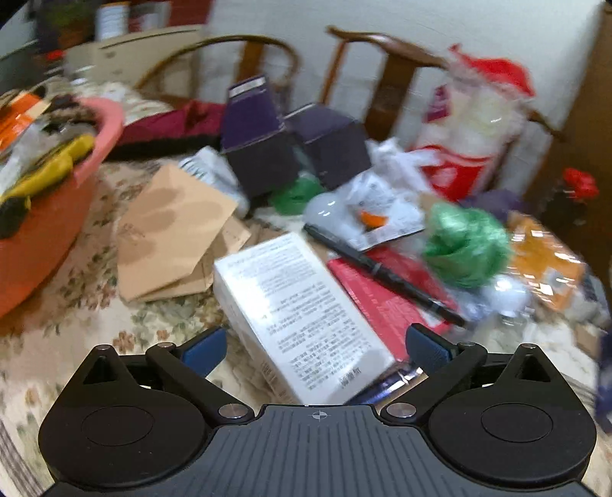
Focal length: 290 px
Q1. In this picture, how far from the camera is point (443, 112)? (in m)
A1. I'd say 0.323 metres.

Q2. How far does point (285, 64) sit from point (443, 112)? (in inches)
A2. Around 41.5 inches.

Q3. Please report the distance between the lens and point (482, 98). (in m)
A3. About 0.258 metres from the camera.

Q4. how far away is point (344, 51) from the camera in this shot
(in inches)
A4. 28.1 inches from the camera.

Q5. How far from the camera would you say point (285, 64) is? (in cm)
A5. Somewhere near 106.3 centimetres.

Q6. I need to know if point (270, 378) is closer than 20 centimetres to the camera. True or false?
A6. True

